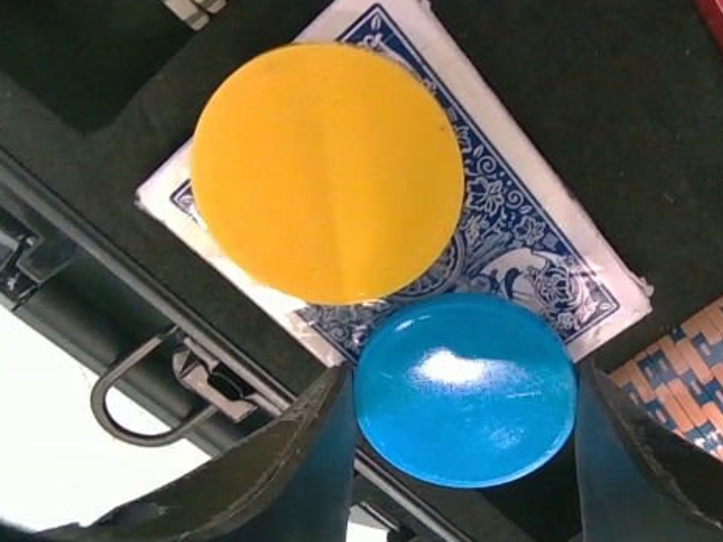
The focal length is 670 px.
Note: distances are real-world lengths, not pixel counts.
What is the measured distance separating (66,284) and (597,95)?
0.467 ft

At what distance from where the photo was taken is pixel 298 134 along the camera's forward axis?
12.3 centimetres

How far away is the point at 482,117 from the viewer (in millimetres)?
127

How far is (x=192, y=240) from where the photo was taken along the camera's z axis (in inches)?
5.58

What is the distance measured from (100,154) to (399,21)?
0.211 feet

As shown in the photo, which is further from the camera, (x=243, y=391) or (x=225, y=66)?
(x=243, y=391)

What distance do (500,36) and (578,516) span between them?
0.447ft

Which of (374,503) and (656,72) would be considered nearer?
(656,72)

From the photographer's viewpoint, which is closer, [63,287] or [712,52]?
[712,52]

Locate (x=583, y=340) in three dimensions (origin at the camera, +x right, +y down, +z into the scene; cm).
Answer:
(5.0, 1.6, 14.6)

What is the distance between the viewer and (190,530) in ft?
0.222

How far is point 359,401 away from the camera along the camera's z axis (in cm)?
13.8

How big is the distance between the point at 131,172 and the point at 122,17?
29mm

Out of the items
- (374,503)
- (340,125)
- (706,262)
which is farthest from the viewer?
(374,503)

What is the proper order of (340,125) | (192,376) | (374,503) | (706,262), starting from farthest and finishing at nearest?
1. (374,503)
2. (192,376)
3. (706,262)
4. (340,125)

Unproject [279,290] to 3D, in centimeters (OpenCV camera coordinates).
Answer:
(-1.5, 0.4, 13.5)

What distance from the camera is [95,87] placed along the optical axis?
0.461 feet

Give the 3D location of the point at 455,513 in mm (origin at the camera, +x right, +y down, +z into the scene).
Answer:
(26, 66, 178)

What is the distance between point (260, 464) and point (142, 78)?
84 millimetres

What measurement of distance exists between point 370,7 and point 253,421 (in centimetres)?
12.7

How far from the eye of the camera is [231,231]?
131mm

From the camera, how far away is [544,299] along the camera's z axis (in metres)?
0.142

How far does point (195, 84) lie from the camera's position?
0.134 m
